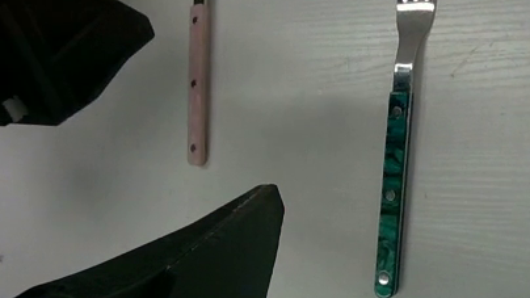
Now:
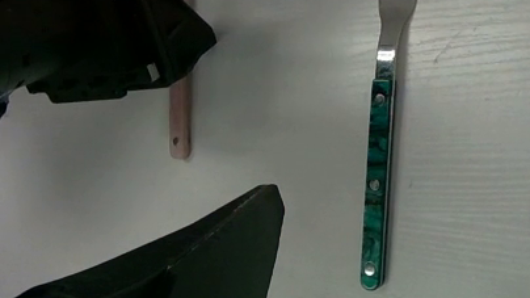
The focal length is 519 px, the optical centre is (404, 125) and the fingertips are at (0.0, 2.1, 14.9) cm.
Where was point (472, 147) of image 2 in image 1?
[486, 161]
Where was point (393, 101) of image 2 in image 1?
[409, 114]
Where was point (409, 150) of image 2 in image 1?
[425, 162]
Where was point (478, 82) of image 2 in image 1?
[493, 96]
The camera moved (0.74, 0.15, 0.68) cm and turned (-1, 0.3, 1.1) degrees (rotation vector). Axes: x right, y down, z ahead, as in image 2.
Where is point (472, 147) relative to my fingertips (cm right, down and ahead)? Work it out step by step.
Same point in image 1: (486, 161)
Lens distortion: small
With the camera's turn undone = (486, 161) rotated by (1, -0.3, -1.1) degrees = (484, 150)
Disparity in x = 484 - 472 = 12 px
Pixels from centre = 484 - 404 = 80 px
Depth = (focal length * move right - pixels from centre * move ahead) / disparity = (519 * 0.74 - 80 * 0.68) / 12 = (384.06 - 54.4) / 12 = 329.66 / 12 = 27.5 cm
Right of the camera = (x - centre x) * depth / focal length = (472 - 404) * 27.5 / 519 = 3.6 cm
Down from the camera = (y - centre y) * depth / focal length = (147 - 125) * 27.5 / 519 = 1.2 cm
Offset = (right, down, depth) - fingertips = (3.6, 1.2, 27.5) - (0.0, 2.1, 14.9) = (3.6, -0.9, 12.6) cm
Would closing now pinch that exact spot? no
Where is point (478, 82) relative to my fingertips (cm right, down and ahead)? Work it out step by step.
Same point in image 1: (493, 96)
Lens distortion: small
With the camera's turn undone = (493, 96) rotated by (1, -0.3, -1.1) degrees = (490, 85)
Disparity in x = 490 - 478 = 12 px
Pixels from centre = 490 - 404 = 86 px
Depth = (focal length * move right - pixels from centre * move ahead) / disparity = (519 * 0.74 - 86 * 0.68) / 12 = (384.06 - 58.48) / 12 = 325.58 / 12 = 27.1 cm
Right of the camera = (x - centre x) * depth / focal length = (478 - 404) * 27.1 / 519 = 3.9 cm
Down from the camera = (y - centre y) * depth / focal length = (82 - 125) * 27.1 / 519 = -2.2 cm
Offset = (right, down, depth) - fingertips = (3.9, -2.2, 27.1) - (0.0, 2.1, 14.9) = (3.9, -4.3, 12.2) cm
Would closing now pinch that exact spot? no
